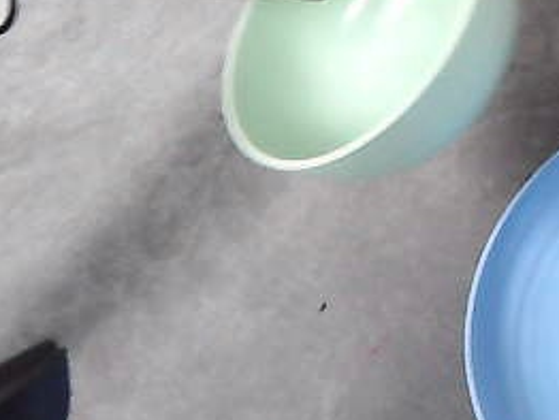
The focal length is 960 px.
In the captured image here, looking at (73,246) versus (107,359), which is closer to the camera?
(107,359)

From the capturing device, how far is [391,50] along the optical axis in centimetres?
43.0

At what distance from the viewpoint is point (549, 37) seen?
0.48 meters

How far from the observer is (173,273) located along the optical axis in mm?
559

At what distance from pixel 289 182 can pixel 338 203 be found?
0.139 ft

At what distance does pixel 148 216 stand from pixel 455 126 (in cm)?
28.0

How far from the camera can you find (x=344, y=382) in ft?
1.49

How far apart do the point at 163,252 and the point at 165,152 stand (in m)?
0.08

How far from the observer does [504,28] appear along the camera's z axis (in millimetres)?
355

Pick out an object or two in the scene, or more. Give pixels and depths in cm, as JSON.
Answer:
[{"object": "green bowl", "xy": [372, 35], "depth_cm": 43.6}]

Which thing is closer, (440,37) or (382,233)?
(440,37)

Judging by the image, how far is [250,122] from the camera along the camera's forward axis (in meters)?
0.42

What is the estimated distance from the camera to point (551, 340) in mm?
393

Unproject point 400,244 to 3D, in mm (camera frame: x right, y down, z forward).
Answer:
(59, 17, 474)

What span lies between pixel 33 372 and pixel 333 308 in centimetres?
36.4

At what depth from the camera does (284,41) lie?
0.44 metres

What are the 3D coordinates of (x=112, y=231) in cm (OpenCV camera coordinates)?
(-10.1, 1.2, 61.1)
